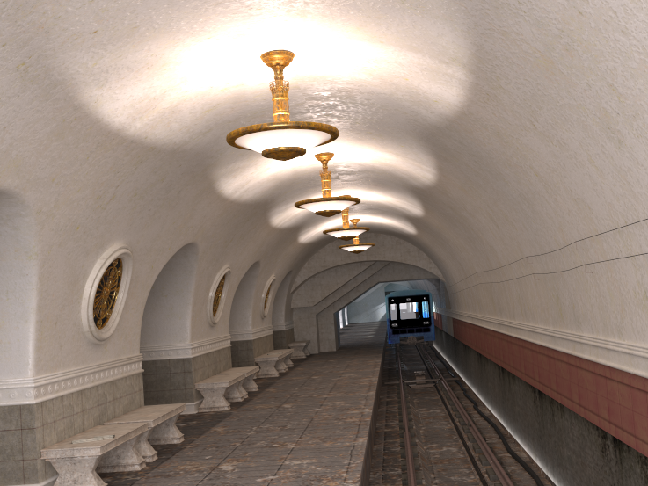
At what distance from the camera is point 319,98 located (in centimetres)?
865

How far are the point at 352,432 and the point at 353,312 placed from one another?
53.4 metres

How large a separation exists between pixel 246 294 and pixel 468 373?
7.67 metres

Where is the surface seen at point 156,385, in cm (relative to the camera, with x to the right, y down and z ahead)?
(-294, 250, 1372)

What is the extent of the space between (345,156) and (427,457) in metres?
5.69

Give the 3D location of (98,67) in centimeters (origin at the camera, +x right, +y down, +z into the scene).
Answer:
(-173, -135, 608)

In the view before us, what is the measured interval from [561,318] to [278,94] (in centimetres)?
446

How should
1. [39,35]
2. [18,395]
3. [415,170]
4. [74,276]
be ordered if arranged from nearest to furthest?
[39,35] → [18,395] → [74,276] → [415,170]

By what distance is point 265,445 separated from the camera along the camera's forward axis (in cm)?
992

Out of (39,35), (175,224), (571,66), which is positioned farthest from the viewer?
(175,224)

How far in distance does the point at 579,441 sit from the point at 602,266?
315 centimetres

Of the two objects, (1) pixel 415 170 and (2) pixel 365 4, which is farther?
(1) pixel 415 170

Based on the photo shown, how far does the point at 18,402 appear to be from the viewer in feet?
25.3

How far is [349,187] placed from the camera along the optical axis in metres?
15.5

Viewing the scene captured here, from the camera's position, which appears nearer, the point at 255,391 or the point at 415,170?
the point at 415,170

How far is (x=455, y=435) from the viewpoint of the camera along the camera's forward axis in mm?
15837

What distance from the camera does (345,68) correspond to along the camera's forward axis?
7.44 metres

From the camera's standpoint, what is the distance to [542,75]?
5374mm

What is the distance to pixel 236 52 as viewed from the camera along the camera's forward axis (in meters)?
6.86

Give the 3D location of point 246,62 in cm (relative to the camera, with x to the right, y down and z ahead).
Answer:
(-70, -164, 718)

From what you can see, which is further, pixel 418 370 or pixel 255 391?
pixel 418 370

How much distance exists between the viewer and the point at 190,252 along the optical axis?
12977mm

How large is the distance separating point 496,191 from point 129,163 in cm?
435
